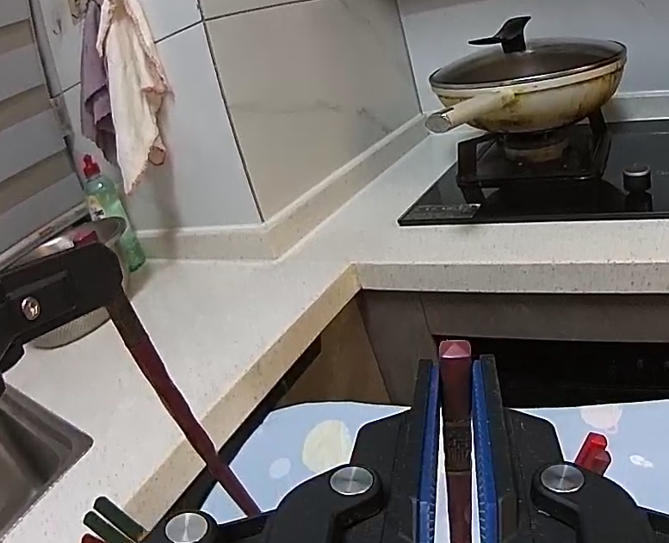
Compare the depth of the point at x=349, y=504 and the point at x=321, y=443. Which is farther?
the point at x=321, y=443
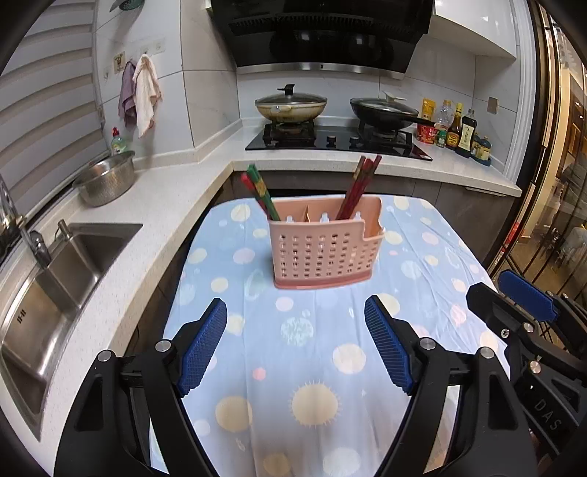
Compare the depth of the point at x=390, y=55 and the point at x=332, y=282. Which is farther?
the point at x=390, y=55
